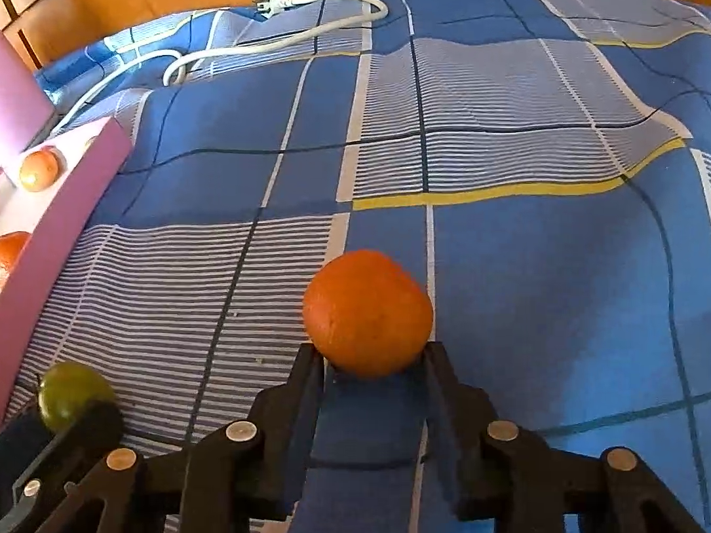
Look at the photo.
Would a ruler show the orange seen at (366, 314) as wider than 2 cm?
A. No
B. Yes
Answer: B
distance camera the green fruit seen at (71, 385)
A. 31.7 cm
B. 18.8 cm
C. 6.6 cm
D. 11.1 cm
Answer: D
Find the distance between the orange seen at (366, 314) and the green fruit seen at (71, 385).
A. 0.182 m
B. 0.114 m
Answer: B
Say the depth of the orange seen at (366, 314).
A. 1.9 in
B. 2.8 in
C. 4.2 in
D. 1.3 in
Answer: C
